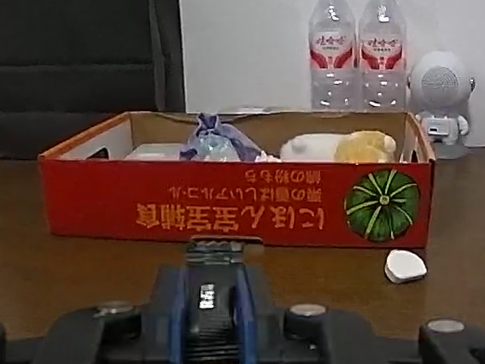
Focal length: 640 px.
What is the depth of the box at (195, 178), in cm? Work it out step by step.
Actual size ≈ 31.7 cm
Endpoints: (41, 177), (432, 181)
Apparent size = sqrt((432 - 41)^2 + (181 - 177)^2) = 391 px
Distance = focal length * actual size / apparent size = 640 * 31.7 / 391 = 51.9 cm
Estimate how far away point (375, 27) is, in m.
0.77
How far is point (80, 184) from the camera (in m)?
0.52
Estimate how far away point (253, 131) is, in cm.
70.6
